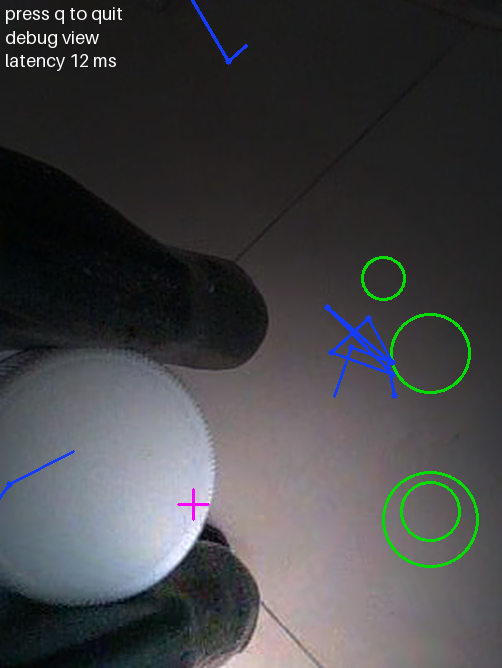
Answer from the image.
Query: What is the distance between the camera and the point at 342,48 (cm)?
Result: The distance between the lens and the point at 342,48 is 71.8 centimetres.
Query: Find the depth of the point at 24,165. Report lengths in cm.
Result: Measured from the camera, the point at 24,165 is 6.3 centimetres away.
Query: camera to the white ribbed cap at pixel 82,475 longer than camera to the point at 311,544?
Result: No.
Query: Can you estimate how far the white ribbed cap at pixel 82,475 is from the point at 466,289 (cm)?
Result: The point at 466,289 and the white ribbed cap at pixel 82,475 sit about 60.8 centimetres from each other.
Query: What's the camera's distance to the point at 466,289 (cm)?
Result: In this image, the depth of the point at 466,289 is roughly 64.0 centimetres.
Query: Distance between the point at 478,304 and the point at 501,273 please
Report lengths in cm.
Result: The straight-line distance between the point at 478,304 and the point at 501,273 is 3.5 centimetres.
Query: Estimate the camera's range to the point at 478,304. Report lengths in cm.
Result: The depth of the point at 478,304 is 63.5 centimetres.
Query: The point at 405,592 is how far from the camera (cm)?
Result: The distance from the camera to the point at 405,592 is 58.3 centimetres.
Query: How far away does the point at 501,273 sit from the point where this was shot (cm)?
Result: Looking through the camera, the point at 501,273 is about 63.9 centimetres away.
